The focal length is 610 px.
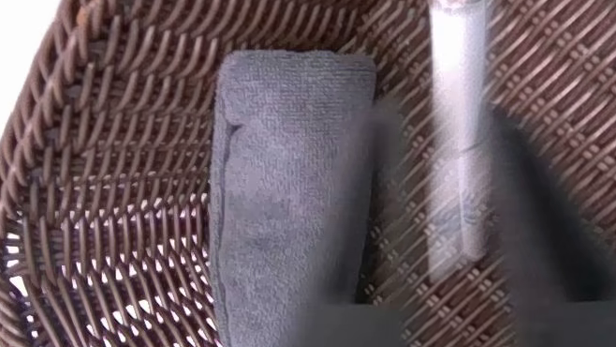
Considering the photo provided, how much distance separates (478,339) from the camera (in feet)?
0.723

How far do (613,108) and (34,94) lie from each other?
184 millimetres

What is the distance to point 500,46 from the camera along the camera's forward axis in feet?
0.653

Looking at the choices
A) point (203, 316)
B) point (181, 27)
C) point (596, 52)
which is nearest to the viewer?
point (596, 52)

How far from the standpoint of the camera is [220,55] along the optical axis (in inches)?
8.68

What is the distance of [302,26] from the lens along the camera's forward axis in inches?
8.76

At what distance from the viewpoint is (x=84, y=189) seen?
9.77 inches

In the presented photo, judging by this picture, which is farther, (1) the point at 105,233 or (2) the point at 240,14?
(1) the point at 105,233

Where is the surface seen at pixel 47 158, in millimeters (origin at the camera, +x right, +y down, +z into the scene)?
(-89, -6, 225)

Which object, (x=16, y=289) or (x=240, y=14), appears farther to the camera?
(x=16, y=289)

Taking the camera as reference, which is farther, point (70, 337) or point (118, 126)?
point (70, 337)

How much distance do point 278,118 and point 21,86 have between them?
3.37 inches

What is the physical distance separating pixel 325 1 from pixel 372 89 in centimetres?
4.1

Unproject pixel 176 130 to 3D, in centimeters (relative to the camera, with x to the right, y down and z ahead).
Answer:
(-5.0, -1.7, 24.6)

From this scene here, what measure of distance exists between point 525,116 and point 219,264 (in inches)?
4.75

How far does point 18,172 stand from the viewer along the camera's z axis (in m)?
0.223

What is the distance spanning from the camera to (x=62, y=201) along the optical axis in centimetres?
24.8

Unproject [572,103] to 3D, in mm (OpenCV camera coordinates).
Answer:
(86, -23, 186)

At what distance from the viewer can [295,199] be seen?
0.203 m

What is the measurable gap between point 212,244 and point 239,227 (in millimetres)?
17

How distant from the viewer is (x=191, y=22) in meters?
0.203

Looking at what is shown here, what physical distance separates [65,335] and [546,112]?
7.89 inches

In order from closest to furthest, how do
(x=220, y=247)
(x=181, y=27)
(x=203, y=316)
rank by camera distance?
(x=181, y=27) < (x=220, y=247) < (x=203, y=316)
